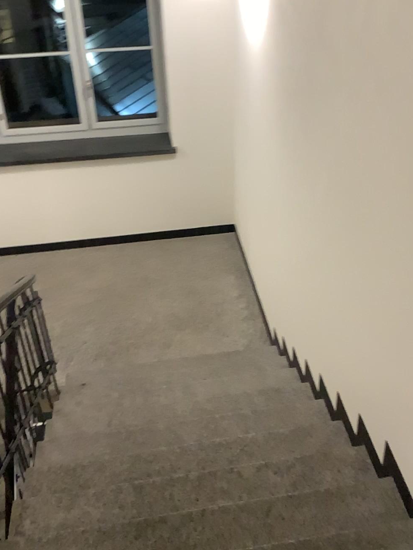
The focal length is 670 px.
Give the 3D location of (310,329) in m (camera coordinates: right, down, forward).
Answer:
(0.60, 0.31, 3.86)

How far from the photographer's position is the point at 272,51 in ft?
13.2

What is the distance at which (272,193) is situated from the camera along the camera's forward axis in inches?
174

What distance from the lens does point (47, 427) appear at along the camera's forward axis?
12.6 ft

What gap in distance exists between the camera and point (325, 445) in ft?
10.5

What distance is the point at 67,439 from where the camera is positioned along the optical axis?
362cm

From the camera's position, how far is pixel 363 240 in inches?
109

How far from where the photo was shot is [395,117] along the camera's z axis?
7.44 ft

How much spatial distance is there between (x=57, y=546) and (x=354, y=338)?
4.88ft

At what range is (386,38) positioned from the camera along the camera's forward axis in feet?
7.38

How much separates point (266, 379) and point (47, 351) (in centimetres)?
135

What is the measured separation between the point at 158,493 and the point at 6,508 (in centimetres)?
60

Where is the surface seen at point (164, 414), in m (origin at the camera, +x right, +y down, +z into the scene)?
(-0.23, 0.78, 3.85)

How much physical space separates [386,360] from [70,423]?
194 centimetres

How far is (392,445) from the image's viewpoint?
8.99 ft

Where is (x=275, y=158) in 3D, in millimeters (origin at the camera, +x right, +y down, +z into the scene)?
(439, -740, 4222)
